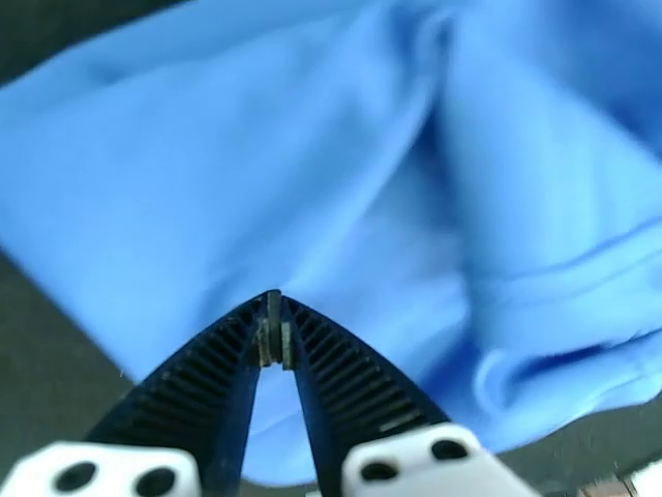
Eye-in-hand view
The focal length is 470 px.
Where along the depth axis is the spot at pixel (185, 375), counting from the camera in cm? 9.8 cm.
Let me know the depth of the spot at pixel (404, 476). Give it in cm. 7.2 cm.
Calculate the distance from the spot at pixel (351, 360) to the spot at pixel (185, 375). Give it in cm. 3.6 cm.
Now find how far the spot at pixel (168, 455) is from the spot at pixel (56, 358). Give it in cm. 12.7 cm.
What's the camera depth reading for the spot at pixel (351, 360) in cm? 10.5 cm.
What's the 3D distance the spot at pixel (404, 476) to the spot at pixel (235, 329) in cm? 5.9 cm.
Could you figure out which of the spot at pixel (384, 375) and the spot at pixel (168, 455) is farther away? The spot at pixel (384, 375).
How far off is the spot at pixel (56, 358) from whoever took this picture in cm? 17.5 cm.
